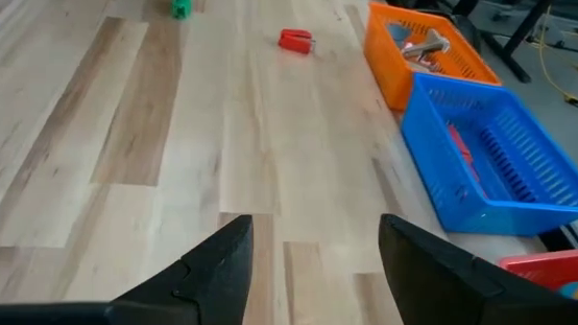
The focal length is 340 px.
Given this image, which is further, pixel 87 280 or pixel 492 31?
pixel 492 31

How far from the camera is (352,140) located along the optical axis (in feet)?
1.059

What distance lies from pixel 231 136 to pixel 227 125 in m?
0.013

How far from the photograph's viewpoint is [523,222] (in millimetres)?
253

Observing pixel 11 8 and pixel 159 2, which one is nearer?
pixel 11 8

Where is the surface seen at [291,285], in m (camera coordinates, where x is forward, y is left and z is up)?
(0.211, -0.002, -0.078)

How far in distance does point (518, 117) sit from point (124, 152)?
353 millimetres

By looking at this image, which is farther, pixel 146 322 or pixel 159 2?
pixel 159 2

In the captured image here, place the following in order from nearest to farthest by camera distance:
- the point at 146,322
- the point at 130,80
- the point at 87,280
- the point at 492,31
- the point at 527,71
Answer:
1. the point at 146,322
2. the point at 87,280
3. the point at 130,80
4. the point at 527,71
5. the point at 492,31

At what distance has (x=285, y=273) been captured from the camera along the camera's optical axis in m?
0.216

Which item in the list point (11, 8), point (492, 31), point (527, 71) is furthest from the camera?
point (492, 31)

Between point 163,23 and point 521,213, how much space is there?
15.57 inches

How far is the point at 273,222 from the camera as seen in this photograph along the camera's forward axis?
24.1 cm

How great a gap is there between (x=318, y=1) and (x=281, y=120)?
31.1 cm

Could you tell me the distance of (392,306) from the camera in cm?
21.7

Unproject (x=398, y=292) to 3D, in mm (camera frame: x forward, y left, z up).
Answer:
(90, -29, -35)

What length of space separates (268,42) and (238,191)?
23.2 cm

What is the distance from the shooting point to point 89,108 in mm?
274

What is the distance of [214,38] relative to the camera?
390 millimetres

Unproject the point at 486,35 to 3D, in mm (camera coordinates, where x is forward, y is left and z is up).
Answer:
(3174, -1861, 1199)

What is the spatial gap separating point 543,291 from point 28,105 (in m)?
0.328

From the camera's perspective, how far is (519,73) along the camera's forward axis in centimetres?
273.6

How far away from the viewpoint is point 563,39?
340.6cm
